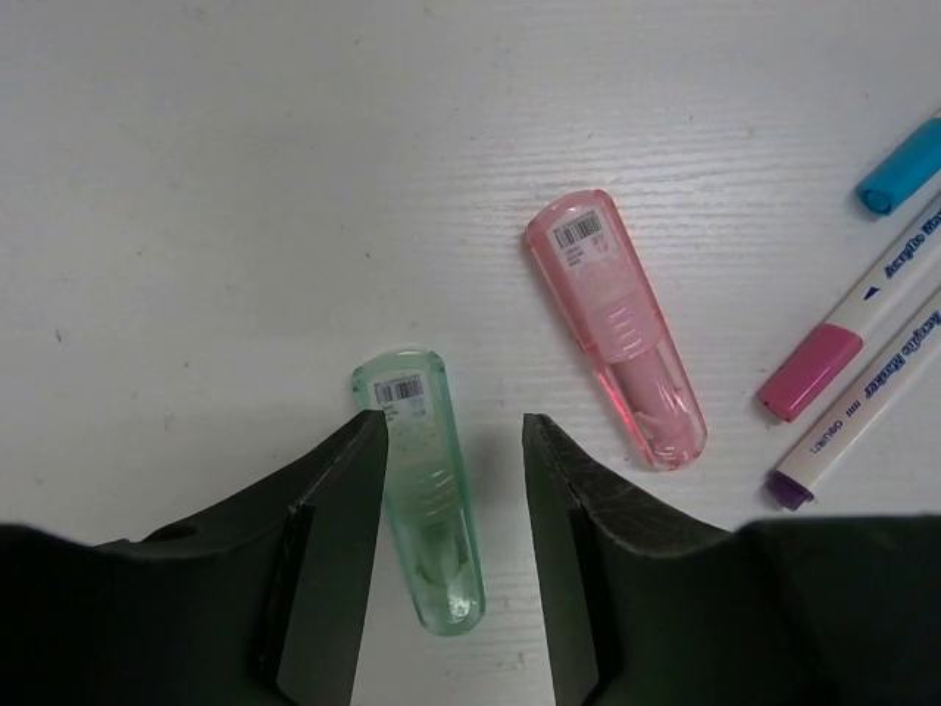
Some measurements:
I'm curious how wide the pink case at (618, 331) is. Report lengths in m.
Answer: 0.025 meters.
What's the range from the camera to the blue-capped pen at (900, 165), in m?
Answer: 0.166 meters.
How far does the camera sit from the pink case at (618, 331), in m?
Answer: 0.162 meters.
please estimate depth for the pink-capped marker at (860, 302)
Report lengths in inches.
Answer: 6.6 inches.
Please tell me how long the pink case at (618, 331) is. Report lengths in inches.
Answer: 3.3 inches.
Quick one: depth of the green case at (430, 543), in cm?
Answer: 16.8 centimeters.
